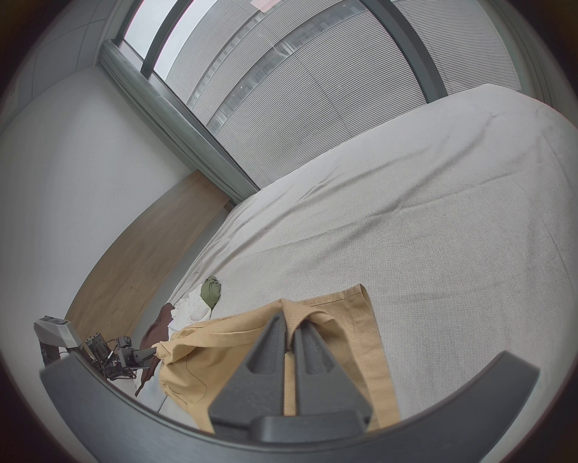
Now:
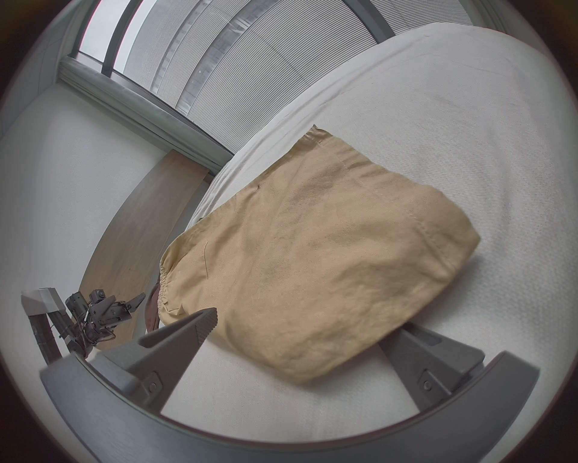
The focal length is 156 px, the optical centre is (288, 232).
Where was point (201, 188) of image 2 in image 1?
[219, 217]
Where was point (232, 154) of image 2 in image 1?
[255, 188]
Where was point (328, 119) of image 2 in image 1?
[380, 264]
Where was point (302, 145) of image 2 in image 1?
[342, 305]
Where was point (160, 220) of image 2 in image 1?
[171, 243]
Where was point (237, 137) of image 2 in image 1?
[264, 170]
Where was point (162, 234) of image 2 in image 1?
[171, 259]
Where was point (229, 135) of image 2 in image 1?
[256, 166]
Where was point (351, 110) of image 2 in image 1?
[413, 276]
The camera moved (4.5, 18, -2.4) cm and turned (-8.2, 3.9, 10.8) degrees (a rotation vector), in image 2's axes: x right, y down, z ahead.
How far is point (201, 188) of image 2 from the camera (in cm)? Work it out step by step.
Match in image 1: (219, 217)
Lens distortion: too large to triangulate
Depth by eye ~ 121.0 cm
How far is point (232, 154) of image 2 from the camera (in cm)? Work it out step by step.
Match in image 1: (255, 188)
Lens distortion: too large to triangulate
Depth by eye ~ 118.4 cm
